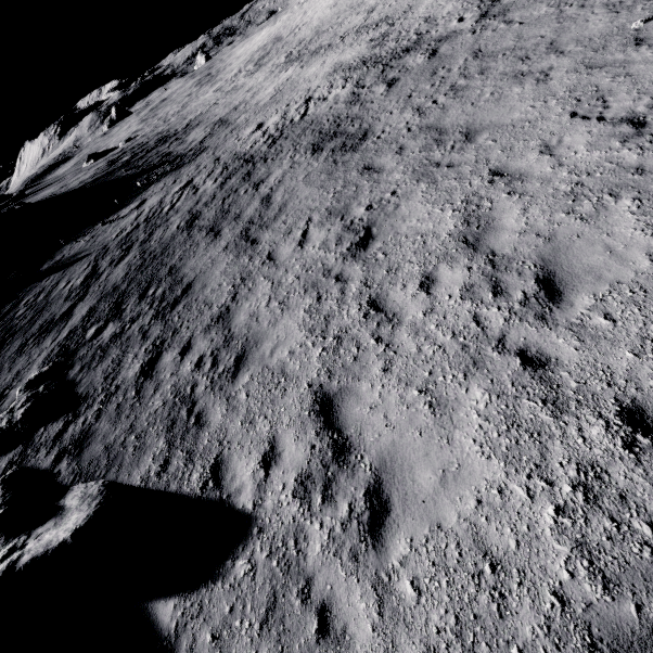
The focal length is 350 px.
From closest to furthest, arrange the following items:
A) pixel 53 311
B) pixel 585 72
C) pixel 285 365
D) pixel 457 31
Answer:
pixel 285 365 → pixel 585 72 → pixel 53 311 → pixel 457 31

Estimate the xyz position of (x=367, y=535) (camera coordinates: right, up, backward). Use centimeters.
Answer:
(50, -259, -429)

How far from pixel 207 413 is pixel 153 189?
17.6m

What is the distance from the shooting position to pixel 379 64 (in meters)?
16.8

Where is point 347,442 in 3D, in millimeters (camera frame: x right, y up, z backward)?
(314, -1730, -5189)

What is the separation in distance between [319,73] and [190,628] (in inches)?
1032

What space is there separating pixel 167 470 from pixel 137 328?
5.26 m

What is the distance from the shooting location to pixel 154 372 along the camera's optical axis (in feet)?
27.3

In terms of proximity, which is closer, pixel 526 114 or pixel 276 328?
pixel 276 328

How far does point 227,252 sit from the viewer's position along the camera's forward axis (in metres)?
10.9

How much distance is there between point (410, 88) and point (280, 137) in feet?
21.0

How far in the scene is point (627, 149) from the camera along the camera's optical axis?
20.9 feet

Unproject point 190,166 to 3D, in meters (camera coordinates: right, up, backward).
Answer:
(-7.86, 9.22, -19.97)

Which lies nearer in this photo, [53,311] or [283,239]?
[283,239]

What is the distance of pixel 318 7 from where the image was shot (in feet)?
144

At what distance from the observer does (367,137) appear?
473 inches

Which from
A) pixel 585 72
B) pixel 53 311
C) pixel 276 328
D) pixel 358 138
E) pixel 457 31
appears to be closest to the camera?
pixel 276 328

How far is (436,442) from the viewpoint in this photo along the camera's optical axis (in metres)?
4.63

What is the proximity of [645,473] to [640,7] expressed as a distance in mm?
12472

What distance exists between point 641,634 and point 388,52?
2159 centimetres

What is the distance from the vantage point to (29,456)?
26.2 feet

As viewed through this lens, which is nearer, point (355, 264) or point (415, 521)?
point (415, 521)

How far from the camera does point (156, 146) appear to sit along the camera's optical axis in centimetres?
3058
